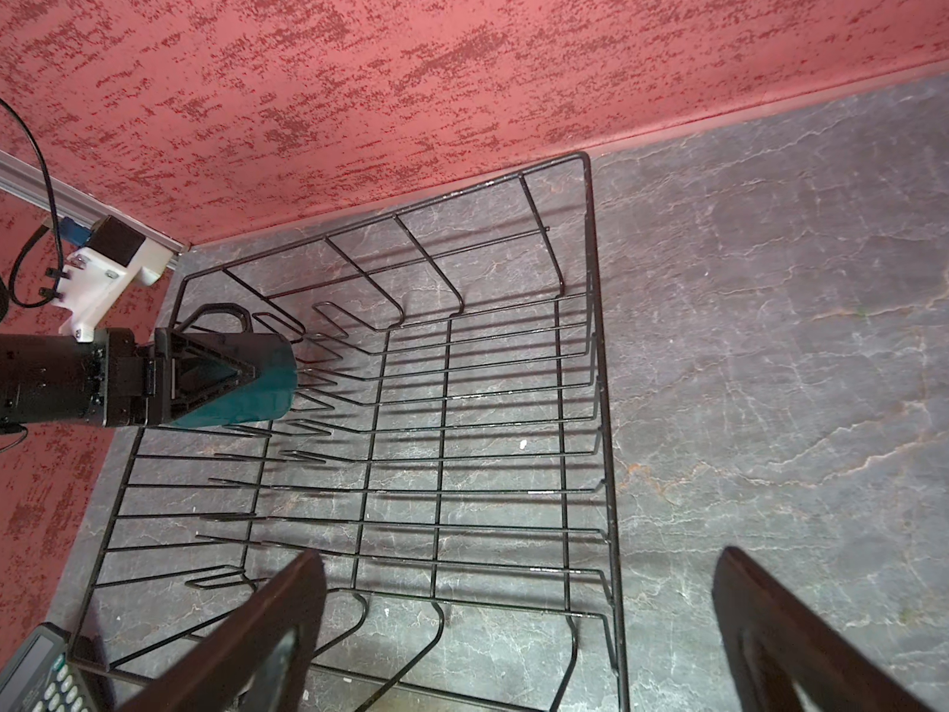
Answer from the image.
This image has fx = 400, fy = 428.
Ignoring left-right and up-down, how far ahead of the fingers along the gripper's pointing direction is the dish rack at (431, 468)? Give it in m. Roughly is fine. 0.23m
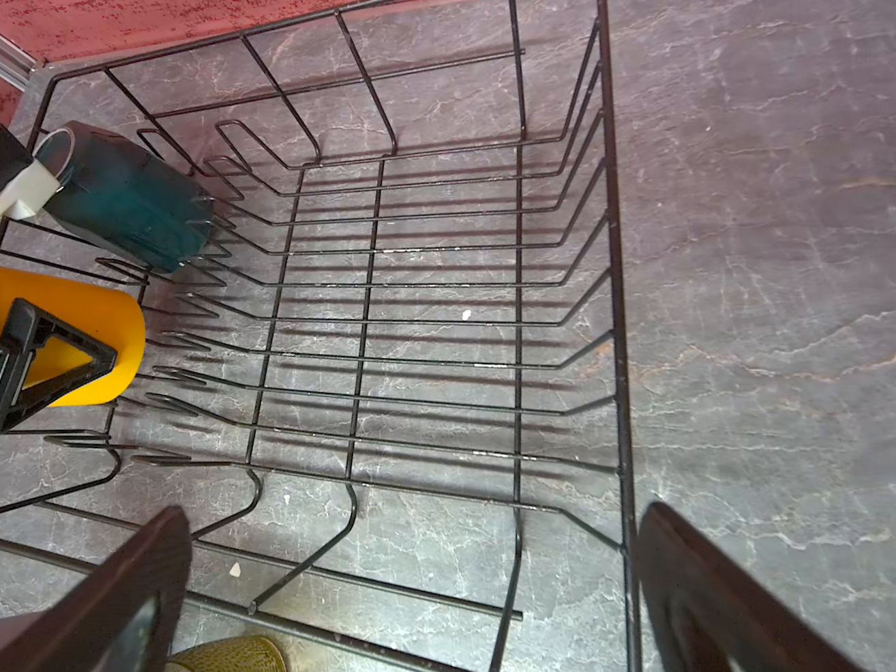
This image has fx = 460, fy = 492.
Ignoring left-right and up-down, how far ahead of the fingers along the gripper's pointing direction is the dish rack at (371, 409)? Give it in m. Roughly is fine. 0.20m
